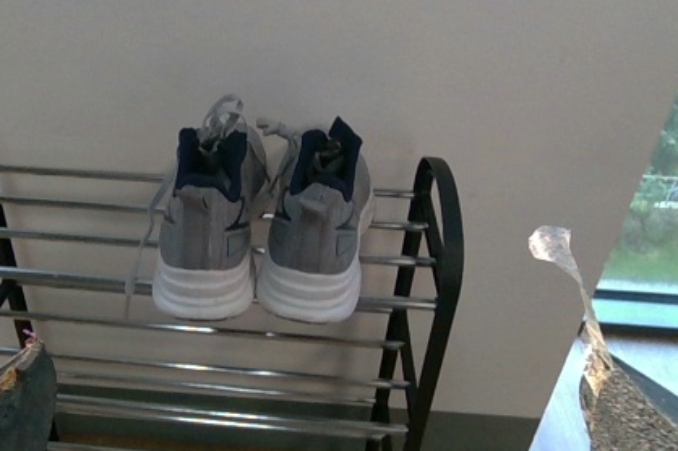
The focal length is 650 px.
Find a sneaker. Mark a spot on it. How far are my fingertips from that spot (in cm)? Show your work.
Where the fingertips would meet: at (310, 366), depth ≈ 10.2 cm
Sneaker: at (310, 278), depth ≈ 49.2 cm
Forward = object depth - fingertip depth = 49.2 - 10.2 = 39.0 cm
Right of the fingertips ≈ 3.4 cm
Down from the fingertips ≈ 1.5 cm
Straight-line distance = √(forward² + right² + down²) = √(39.0² + 3.4² + 1.5²) = 39.2 cm
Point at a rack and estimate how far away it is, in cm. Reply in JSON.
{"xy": [360, 373], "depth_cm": 87.7}
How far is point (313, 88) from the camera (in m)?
0.625
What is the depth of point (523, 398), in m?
0.863
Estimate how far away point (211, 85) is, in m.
0.634
